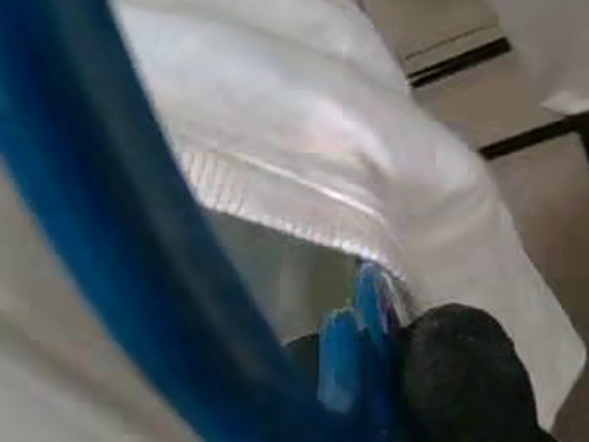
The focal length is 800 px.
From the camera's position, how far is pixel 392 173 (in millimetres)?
136

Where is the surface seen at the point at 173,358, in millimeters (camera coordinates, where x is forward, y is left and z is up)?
(59, 9, -10)

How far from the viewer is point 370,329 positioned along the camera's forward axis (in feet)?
0.277

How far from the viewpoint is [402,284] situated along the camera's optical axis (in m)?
0.104

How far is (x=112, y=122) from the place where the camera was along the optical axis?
5.3 centimetres

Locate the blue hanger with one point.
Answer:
(137, 261)

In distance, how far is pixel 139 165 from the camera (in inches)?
2.18

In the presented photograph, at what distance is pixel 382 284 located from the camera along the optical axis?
0.099 metres

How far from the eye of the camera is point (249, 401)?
58 mm

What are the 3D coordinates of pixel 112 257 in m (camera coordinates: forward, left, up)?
(0.056, 0.013, -0.003)

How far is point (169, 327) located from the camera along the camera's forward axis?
5.8 centimetres

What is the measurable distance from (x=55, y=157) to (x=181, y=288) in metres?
0.013
